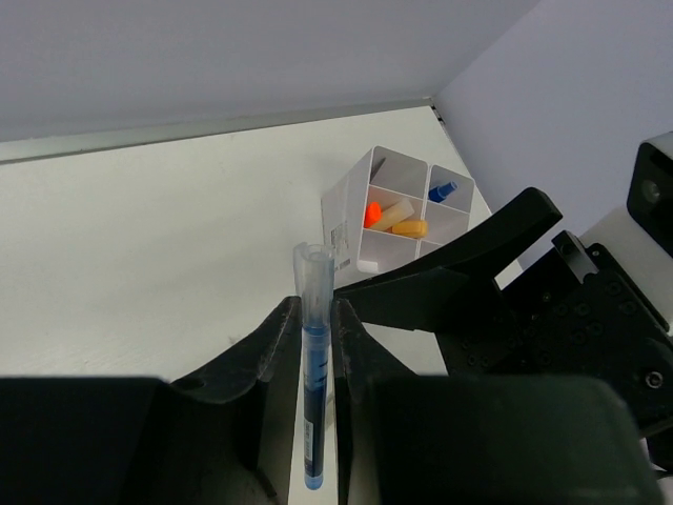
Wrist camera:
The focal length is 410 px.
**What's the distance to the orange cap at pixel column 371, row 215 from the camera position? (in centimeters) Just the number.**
50.4

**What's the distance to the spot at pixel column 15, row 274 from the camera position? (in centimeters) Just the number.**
37.1

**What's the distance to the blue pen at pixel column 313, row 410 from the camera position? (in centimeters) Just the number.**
16.0

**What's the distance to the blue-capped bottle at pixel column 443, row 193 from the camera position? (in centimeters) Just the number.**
58.6

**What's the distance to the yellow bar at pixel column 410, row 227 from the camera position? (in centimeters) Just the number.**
54.0

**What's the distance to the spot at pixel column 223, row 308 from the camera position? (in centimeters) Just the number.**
46.7

